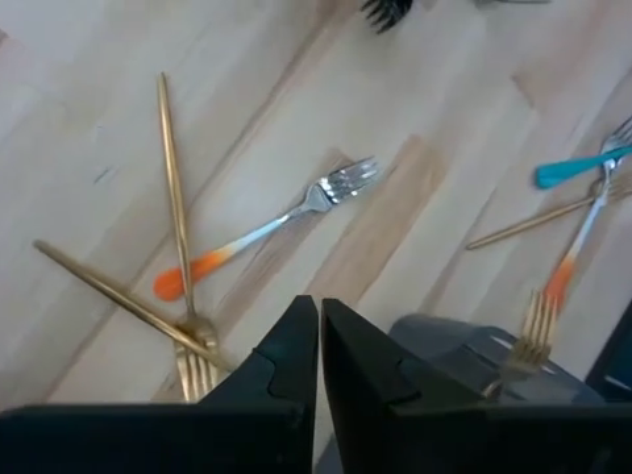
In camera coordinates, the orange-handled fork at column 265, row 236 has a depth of 29.3 centimetres.
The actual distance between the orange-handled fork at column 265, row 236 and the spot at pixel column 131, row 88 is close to 12.7 centimetres.
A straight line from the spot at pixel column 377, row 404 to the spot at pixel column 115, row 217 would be 24.0 centimetres long.
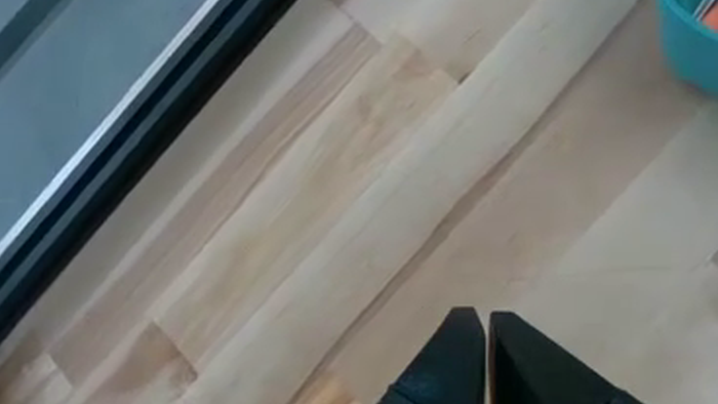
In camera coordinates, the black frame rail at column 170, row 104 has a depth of 32.0 centimetres.
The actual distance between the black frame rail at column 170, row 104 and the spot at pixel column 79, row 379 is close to 14.7 centimetres.
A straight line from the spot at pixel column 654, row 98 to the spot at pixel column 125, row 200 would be 26.2 centimetres long.
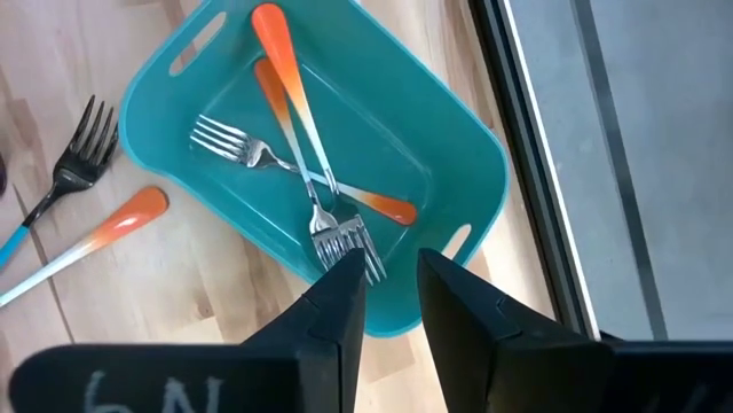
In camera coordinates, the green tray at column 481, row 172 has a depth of 25.4 centimetres.
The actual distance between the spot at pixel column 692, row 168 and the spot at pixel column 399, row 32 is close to 188.0 centimetres.
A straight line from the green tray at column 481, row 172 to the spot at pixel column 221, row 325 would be 21.2 centimetres long.
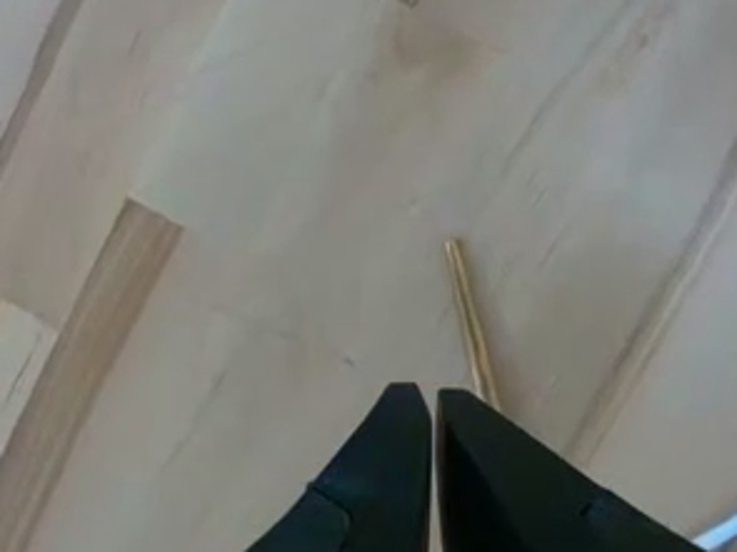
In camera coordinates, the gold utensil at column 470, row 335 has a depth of 25.5 centimetres.
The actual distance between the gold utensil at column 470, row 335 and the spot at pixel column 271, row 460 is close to 7.8 centimetres.
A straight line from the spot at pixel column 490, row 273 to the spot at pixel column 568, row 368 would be 3.8 centimetres long.
